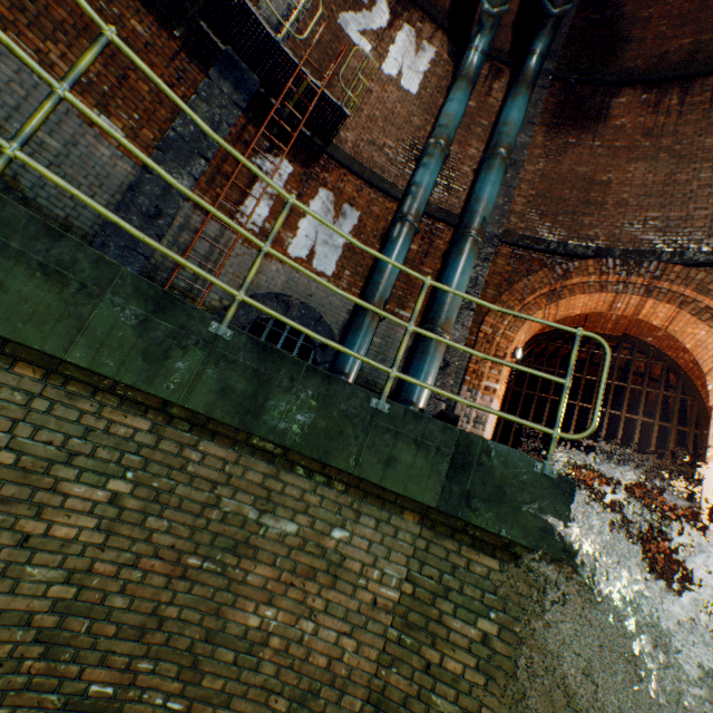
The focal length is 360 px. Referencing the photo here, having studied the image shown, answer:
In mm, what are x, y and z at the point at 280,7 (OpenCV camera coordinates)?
(-1381, -6318, 6449)

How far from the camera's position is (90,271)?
7.38ft

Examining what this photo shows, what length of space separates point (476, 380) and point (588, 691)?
4474 millimetres

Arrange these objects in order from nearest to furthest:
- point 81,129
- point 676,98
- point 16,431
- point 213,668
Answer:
point 16,431 < point 213,668 < point 81,129 < point 676,98

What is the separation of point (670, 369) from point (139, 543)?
34.6 ft

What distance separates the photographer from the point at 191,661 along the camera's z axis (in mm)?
2705

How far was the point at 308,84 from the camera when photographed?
5.87 m

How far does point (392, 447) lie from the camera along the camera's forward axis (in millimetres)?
3014

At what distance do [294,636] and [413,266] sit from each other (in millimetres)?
6291

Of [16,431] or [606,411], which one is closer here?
[16,431]

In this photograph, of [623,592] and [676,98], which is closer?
[623,592]

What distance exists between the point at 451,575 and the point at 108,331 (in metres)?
3.24

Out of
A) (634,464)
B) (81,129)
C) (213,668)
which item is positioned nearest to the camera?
(213,668)

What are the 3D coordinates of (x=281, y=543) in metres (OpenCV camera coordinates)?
(-0.63, 1.57, 3.01)

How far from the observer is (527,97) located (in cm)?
799

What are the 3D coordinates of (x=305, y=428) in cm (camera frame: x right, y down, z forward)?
(-41, 58, 289)

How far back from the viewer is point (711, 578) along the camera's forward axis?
283 cm

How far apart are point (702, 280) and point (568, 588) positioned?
6.10 metres

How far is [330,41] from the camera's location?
733 cm

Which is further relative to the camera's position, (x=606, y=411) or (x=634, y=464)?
(x=634, y=464)

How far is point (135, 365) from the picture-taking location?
2416 millimetres

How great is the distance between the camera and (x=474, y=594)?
298 cm

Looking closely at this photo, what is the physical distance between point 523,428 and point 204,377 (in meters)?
17.7
